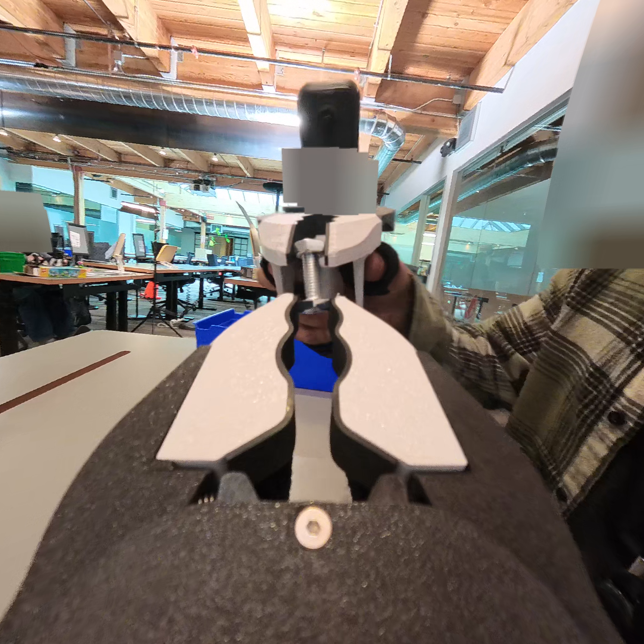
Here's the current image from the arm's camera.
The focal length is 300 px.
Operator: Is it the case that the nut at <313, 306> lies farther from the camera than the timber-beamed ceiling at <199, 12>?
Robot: no
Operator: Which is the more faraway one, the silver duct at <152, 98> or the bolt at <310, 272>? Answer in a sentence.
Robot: The silver duct is further away.
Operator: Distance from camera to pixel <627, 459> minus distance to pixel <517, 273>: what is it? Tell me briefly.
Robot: -3.18 m.
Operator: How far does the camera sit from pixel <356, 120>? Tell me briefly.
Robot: Somewhere near 0.22 m.
